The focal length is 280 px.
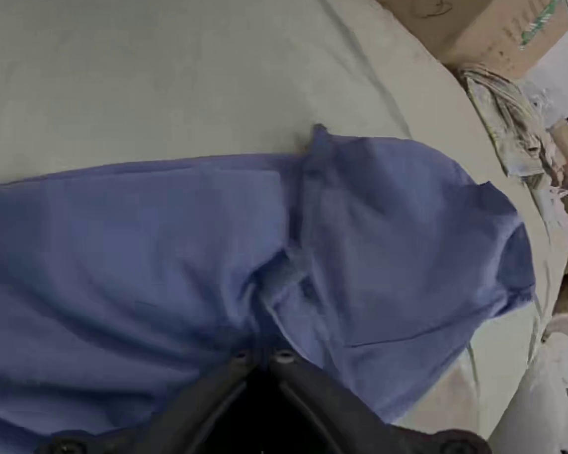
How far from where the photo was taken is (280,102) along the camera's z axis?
8.47 inches

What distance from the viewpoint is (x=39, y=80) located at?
0.13m

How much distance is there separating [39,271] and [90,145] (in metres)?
0.08

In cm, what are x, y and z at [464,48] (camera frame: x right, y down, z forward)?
(48.9, -46.4, 55.4)

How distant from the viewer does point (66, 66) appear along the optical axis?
14.6 cm

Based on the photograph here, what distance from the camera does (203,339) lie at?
0.400 feet

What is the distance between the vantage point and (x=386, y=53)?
394 mm

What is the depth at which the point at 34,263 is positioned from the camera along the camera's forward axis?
0.313 ft

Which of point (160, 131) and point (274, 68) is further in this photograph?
point (274, 68)

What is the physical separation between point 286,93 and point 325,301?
172 millimetres

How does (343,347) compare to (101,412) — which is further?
(343,347)

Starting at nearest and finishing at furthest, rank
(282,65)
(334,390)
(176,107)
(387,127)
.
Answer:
(334,390), (176,107), (282,65), (387,127)

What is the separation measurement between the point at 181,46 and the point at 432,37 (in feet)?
2.33

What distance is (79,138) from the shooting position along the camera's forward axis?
0.13 m

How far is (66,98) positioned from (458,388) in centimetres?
36.3

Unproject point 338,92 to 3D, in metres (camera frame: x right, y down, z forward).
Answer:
(0.056, -0.134, 0.260)

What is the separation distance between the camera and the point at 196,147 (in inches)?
6.47

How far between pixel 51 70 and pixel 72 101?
4.6cm

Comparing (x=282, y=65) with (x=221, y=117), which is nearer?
(x=221, y=117)

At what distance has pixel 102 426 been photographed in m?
0.09

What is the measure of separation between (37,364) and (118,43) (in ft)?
0.77

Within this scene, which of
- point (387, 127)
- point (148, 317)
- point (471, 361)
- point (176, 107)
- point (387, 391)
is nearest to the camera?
point (148, 317)

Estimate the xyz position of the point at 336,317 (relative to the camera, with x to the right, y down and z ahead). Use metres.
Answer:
(0.029, 0.049, 0.148)
